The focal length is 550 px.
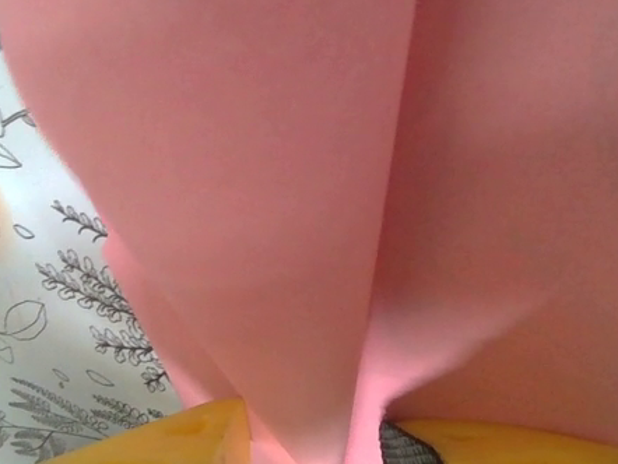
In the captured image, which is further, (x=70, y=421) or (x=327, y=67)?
(x=70, y=421)

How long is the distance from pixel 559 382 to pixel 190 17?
0.067 m

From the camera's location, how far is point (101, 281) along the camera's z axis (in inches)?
4.02

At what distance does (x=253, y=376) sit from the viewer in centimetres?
9.8

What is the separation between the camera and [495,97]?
0.056 metres

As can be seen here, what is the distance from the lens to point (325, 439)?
100 millimetres

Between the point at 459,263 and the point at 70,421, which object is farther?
the point at 70,421

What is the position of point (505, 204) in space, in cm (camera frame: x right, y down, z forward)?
(2.3, -0.3, 6.2)

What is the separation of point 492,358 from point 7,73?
8.3cm

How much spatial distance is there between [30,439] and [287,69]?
14.1 cm

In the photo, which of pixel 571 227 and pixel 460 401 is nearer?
pixel 571 227

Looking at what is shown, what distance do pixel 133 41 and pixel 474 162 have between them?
0.156 ft

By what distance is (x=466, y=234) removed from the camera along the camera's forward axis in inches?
2.61

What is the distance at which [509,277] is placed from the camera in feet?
0.218

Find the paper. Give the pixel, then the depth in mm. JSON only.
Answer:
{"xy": [228, 87], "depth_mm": 71}

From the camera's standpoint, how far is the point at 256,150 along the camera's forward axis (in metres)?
0.074

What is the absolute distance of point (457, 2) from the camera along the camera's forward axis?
53 millimetres

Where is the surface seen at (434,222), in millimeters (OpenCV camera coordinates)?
(16, -1, 68)
